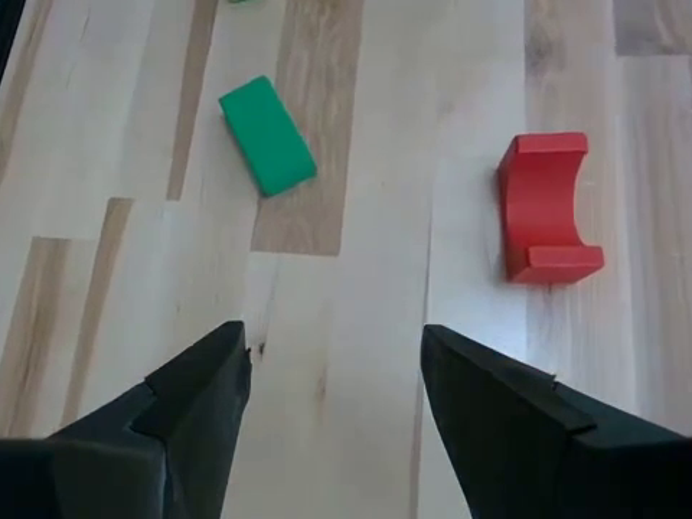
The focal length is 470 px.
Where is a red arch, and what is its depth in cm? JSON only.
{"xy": [549, 258], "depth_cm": 18.6}
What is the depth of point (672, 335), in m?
0.197
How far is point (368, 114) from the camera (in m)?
0.250
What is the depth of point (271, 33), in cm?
27.4
